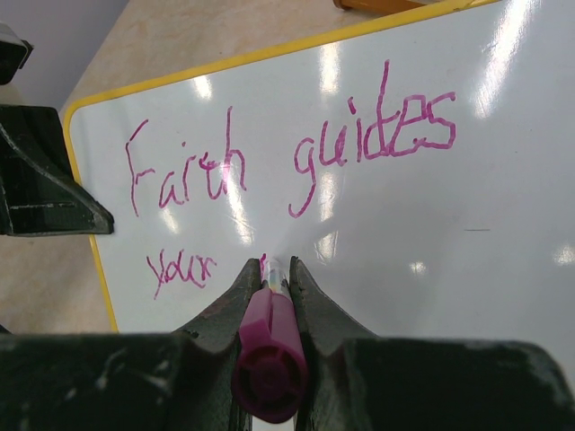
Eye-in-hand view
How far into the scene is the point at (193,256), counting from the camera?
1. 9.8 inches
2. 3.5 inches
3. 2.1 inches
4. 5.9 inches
1.
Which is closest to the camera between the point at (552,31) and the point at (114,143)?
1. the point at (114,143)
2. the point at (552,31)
2.
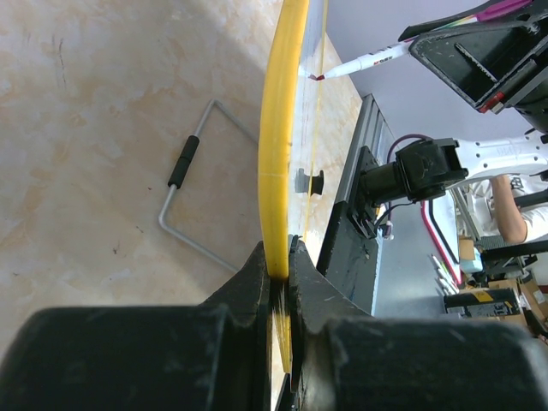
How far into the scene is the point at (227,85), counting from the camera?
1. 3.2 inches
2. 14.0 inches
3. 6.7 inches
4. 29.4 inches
2.
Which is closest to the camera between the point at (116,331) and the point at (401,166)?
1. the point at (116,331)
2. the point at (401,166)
1.
